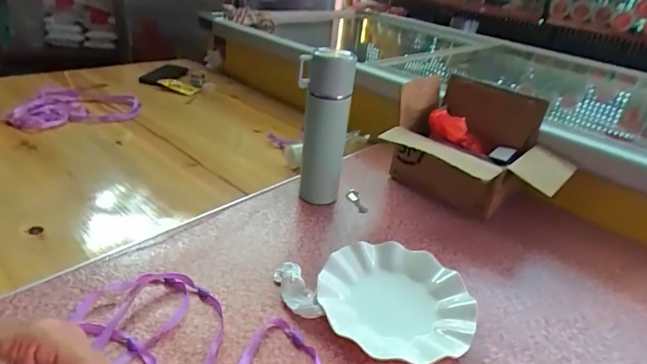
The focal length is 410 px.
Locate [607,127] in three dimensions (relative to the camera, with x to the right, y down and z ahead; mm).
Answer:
(1173, -224, 1700)

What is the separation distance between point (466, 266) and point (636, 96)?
1.40 meters

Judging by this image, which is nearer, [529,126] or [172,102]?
[529,126]

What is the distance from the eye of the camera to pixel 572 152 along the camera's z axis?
26.58 inches

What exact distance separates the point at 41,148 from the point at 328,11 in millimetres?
1000

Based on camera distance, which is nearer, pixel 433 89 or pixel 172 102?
pixel 433 89

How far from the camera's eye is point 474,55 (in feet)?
4.51

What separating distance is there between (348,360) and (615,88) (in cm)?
165.4

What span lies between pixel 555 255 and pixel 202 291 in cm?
50.0

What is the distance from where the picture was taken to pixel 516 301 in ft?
1.73

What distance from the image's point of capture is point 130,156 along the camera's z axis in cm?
80.5

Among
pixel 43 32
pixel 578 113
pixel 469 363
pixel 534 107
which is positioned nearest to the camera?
pixel 469 363

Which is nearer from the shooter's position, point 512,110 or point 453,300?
point 453,300

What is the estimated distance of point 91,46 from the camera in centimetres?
218.9

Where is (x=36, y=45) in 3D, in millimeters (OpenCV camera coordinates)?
(-1544, -732, 2215)

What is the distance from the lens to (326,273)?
50.6 centimetres

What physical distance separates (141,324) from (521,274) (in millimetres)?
491

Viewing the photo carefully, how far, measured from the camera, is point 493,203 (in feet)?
2.11

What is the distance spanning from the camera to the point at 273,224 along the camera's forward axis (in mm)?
611

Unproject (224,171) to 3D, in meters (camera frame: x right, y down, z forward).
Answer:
(-0.200, -0.022, 0.828)

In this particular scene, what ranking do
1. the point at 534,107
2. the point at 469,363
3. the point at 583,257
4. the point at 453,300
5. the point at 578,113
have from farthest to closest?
the point at 578,113
the point at 534,107
the point at 583,257
the point at 453,300
the point at 469,363

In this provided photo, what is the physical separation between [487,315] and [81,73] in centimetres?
128.5

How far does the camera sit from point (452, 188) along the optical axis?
2.163ft
